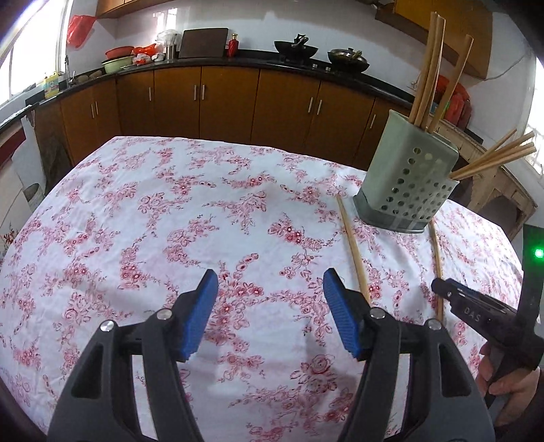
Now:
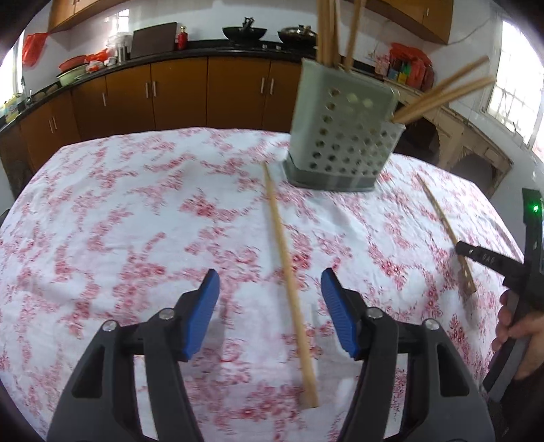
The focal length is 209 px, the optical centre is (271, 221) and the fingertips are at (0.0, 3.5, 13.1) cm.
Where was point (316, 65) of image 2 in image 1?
[407, 123]
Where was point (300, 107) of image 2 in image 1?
[381, 155]
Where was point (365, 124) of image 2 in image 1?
[432, 179]
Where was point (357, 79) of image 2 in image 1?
[435, 140]
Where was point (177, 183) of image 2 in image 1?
[263, 205]
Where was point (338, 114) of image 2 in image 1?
[415, 168]
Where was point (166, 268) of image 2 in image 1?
[262, 289]
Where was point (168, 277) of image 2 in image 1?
[265, 298]
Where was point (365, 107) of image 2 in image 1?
[435, 165]
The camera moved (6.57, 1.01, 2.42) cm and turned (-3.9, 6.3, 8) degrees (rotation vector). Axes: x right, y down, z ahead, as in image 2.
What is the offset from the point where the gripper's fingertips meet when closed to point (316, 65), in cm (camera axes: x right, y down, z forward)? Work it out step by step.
Same point in image 1: (407, 123)
Lens distortion: too large to triangulate
Estimated depth ≈ 14.6 cm
Right of the camera ≈ 4.1 cm
Down from the camera ≈ -14.1 cm
From the fingertips = (right, down, depth) - fingertips = (4.1, -14.1, 14.6) - (0.0, 3.5, 13.1) = (4.1, -17.6, 1.5) cm
Would the fingertips close on that exact spot? no
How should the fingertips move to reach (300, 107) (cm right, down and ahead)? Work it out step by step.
Same point in image 1: (381, 155)
Lens distortion: too large to triangulate
Estimated depth ≈ 20.4 cm
Right of the camera ≈ 3.2 cm
Down from the camera ≈ -12.5 cm
From the fingertips = (right, down, depth) - fingertips = (3.2, -12.5, 20.4) - (0.0, 3.5, 13.1) = (3.2, -16.0, 7.3) cm
Would the fingertips close on that exact spot? no
